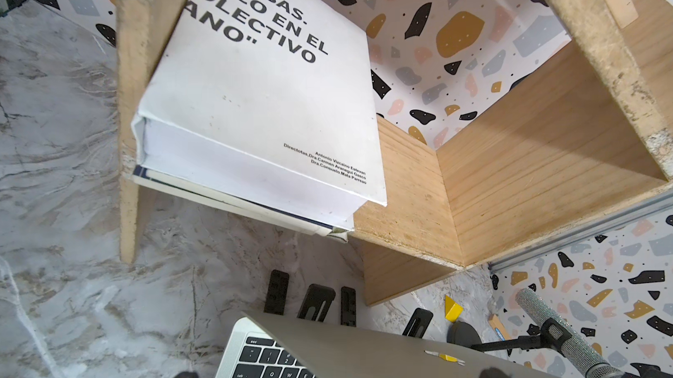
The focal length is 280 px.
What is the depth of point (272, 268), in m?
0.448
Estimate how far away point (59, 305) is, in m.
0.297
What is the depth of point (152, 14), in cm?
12.5
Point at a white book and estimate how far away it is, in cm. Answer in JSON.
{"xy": [254, 121], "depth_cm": 16.7}
